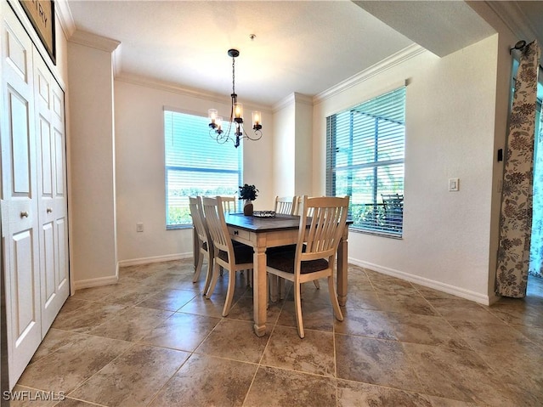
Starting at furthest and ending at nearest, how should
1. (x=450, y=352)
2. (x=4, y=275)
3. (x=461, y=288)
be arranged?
(x=461, y=288), (x=450, y=352), (x=4, y=275)

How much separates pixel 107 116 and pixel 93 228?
1.19 metres

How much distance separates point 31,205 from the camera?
1427mm

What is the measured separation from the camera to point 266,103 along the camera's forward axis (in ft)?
13.6

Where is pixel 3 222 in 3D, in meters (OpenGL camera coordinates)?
(-1.28, -0.09, -1.13)

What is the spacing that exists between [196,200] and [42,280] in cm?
128

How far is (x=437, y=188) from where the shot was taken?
7.93 feet

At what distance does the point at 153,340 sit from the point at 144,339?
7 centimetres

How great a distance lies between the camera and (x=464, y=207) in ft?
7.26

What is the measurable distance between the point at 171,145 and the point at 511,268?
419 centimetres

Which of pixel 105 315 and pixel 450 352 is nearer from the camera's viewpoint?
pixel 450 352

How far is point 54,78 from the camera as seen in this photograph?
6.30 ft

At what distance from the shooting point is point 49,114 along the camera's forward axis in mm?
1798

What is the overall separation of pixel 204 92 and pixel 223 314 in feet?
10.6

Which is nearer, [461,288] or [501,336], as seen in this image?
[501,336]

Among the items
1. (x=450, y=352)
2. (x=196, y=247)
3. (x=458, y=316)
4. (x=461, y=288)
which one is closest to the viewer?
(x=450, y=352)

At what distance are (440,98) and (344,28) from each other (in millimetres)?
1188

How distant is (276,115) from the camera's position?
4.29 metres

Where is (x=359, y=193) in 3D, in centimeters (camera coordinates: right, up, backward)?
(123, 14, -328)

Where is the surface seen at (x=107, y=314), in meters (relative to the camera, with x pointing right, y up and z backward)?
(-1.33, -0.90, -1.91)

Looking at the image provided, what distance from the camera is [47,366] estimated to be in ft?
4.38

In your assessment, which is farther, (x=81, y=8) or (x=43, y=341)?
(x=81, y=8)

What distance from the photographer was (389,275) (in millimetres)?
2836
